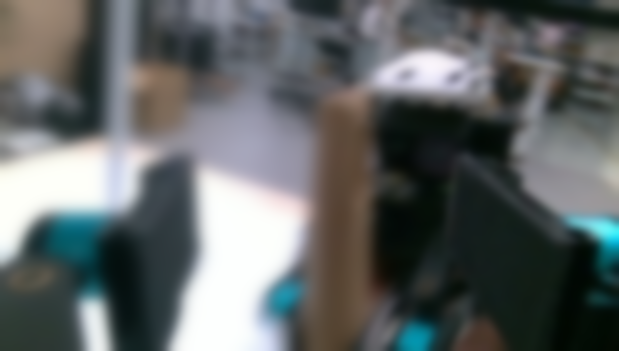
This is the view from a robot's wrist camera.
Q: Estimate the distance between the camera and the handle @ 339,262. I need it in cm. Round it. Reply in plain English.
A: About 14 cm from the camera.
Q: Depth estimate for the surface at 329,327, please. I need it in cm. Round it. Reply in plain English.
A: Somewhere near 13 cm.
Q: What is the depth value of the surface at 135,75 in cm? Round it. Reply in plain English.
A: The depth is 253 cm.
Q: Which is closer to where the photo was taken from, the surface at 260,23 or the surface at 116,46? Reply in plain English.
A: The surface at 116,46 is nearer.
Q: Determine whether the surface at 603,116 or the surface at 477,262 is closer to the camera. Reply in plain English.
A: the surface at 477,262
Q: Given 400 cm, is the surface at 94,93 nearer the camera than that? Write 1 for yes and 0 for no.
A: 1
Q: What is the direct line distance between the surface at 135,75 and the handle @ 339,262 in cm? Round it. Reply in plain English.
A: roughly 267 cm
